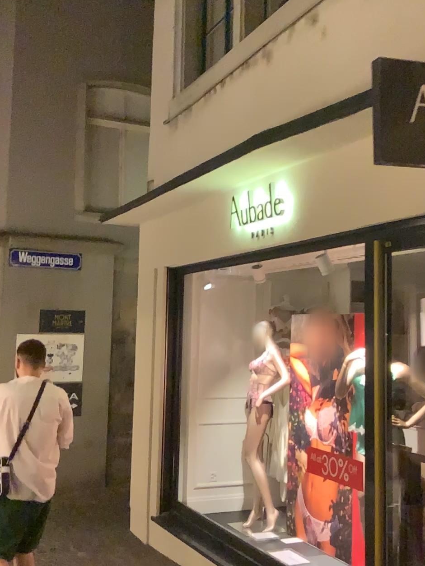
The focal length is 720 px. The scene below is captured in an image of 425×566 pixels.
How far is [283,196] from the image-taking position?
4609 millimetres

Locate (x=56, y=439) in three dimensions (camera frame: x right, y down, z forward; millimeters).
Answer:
(-949, 959, 4494)

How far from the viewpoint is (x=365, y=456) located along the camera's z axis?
390 cm

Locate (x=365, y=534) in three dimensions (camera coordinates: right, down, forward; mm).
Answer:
(807, 1330, 3815)

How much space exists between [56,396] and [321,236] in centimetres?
189

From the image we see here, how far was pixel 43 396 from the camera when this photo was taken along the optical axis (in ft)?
14.6

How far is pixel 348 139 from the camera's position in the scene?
374 centimetres

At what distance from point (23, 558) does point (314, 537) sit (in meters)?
1.77

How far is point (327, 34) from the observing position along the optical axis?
4195 mm

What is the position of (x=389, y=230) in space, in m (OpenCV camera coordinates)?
(0.93, -0.28, 3.75)

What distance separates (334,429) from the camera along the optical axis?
4563mm

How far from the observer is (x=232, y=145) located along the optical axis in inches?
180

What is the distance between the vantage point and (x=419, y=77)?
8.23ft

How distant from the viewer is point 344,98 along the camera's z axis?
3.82 m
